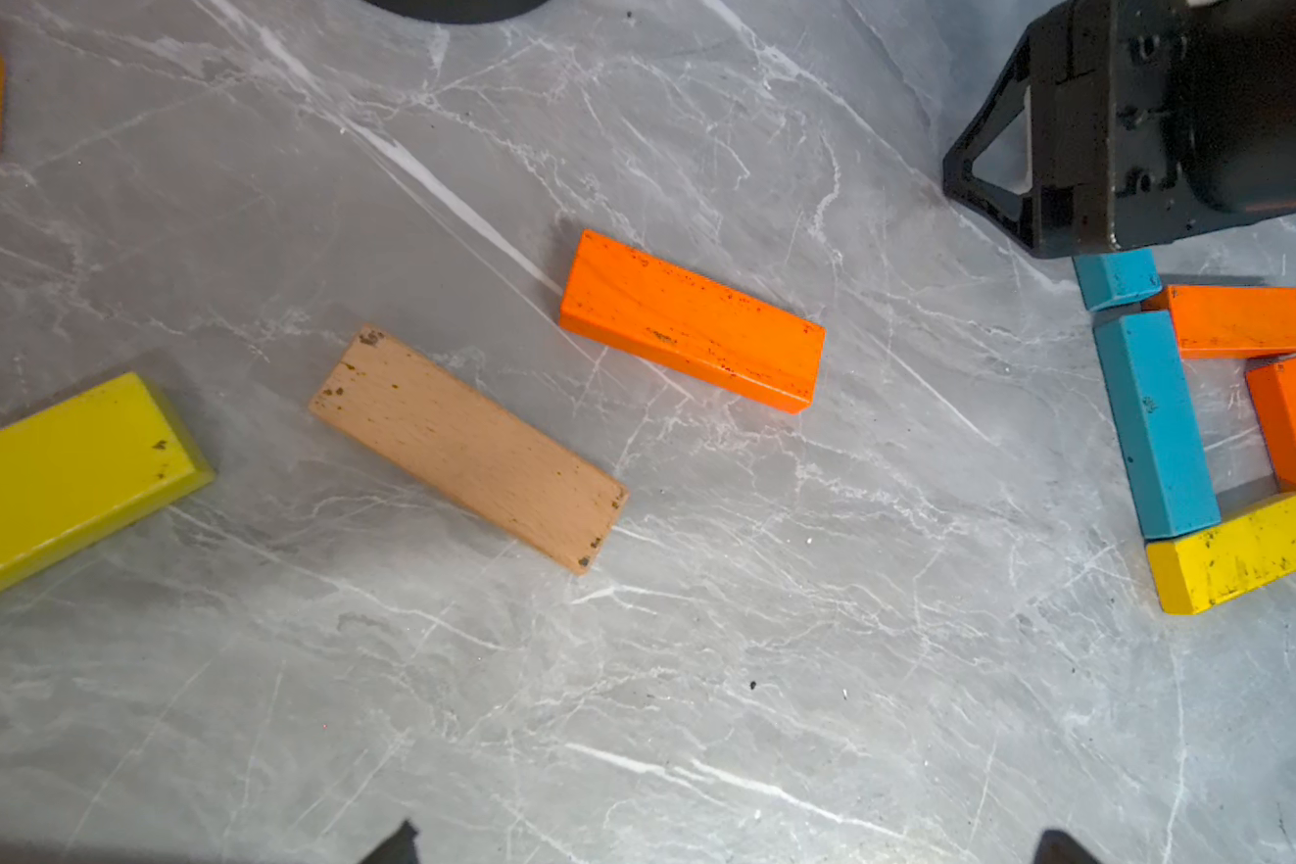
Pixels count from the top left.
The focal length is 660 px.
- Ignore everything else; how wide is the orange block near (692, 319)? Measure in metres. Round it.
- 0.03 meters.
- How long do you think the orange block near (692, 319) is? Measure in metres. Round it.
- 0.09 meters.
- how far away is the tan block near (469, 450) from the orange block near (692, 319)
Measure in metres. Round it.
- 0.08 meters.
